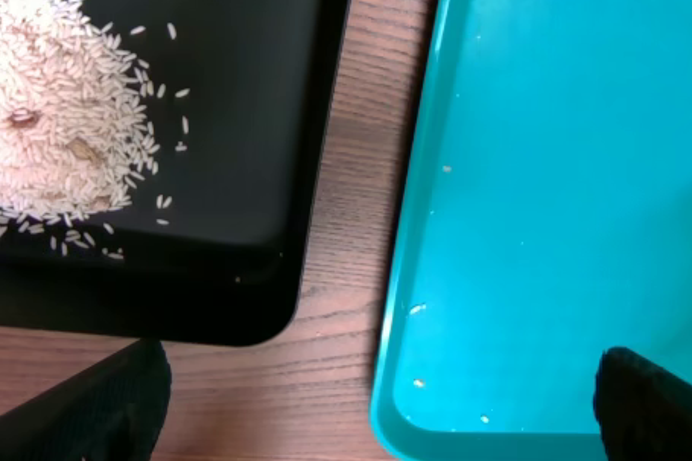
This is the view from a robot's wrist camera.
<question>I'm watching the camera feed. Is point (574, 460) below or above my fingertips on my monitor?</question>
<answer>Below</answer>
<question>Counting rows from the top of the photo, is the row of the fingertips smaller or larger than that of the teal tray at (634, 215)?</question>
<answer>Larger</answer>
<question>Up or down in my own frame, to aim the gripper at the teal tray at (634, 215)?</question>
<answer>Down</answer>
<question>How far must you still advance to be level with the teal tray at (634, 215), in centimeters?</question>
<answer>16.0 cm</answer>
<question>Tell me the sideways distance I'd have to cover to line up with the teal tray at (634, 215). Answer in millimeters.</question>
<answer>Right: 134 mm</answer>
